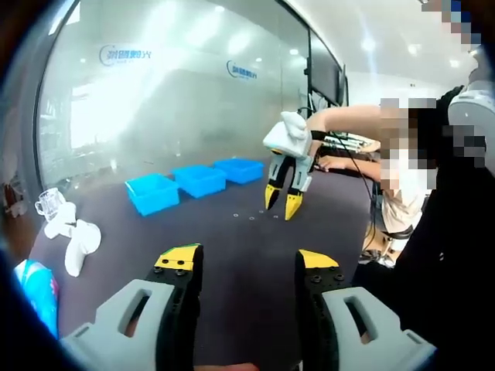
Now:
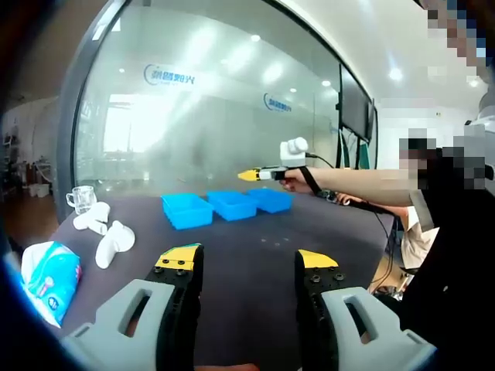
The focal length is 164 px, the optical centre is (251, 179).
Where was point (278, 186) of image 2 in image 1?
[248, 154]
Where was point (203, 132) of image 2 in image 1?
[164, 107]
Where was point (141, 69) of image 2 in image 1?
[97, 52]
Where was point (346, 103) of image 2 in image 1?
[315, 68]
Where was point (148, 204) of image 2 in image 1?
[115, 193]
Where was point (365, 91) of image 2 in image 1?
[335, 59]
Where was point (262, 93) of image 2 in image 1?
[225, 60]
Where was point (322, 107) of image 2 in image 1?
[290, 74]
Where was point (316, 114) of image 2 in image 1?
[284, 81]
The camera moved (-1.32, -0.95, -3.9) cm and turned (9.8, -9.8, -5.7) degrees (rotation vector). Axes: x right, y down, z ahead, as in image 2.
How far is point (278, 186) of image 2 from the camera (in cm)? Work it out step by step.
In image 1: (248, 154)
Lens distortion: small
Corrected for the turn = (248, 154) rotated by (-9.8, 9.8, 5.7) degrees = (277, 183)
Disparity in y = 183 - 186 = -3 px, too small to triangulate
Estimated depth ≈ 105.1 cm
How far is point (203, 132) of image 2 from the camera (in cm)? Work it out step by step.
In image 1: (164, 107)
Lens distortion: too large to triangulate
Estimated depth ≈ 69.7 cm
